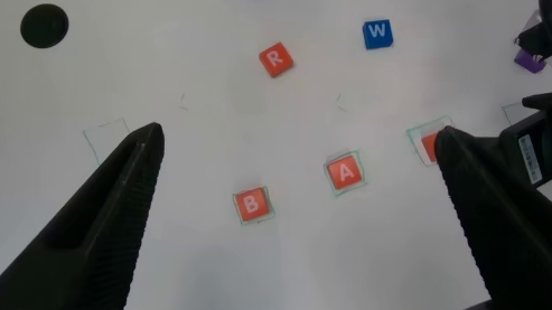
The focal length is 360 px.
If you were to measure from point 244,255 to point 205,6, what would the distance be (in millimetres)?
305

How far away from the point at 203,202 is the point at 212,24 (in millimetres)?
217

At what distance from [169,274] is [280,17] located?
13.00 inches

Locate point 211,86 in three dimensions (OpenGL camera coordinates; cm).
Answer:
(-7.8, 8.2, -43.0)

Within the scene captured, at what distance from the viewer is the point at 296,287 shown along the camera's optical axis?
1.307 ft

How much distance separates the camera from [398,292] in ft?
1.317

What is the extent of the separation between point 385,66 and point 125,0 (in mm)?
332

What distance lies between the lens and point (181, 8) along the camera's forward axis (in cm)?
44.4

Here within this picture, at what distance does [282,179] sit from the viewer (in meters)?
0.417

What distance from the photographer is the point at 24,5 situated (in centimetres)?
43.8

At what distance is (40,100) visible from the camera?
1.381ft

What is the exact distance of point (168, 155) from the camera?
1.366 feet

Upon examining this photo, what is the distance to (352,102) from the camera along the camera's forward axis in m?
0.433

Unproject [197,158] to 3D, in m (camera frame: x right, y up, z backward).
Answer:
(-0.091, -0.004, -0.417)

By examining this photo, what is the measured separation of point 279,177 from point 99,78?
24.6 cm

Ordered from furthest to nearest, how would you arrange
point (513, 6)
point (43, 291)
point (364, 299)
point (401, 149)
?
point (513, 6) → point (401, 149) → point (364, 299) → point (43, 291)

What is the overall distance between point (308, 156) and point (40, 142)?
312 millimetres

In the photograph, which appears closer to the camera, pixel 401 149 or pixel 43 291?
pixel 43 291

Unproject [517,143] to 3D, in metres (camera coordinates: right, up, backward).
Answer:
(0.182, 0.008, -0.273)

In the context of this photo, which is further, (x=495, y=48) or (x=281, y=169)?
(x=495, y=48)

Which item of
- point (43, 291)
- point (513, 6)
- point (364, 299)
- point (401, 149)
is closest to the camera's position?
point (43, 291)

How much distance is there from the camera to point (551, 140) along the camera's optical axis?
27.2 cm
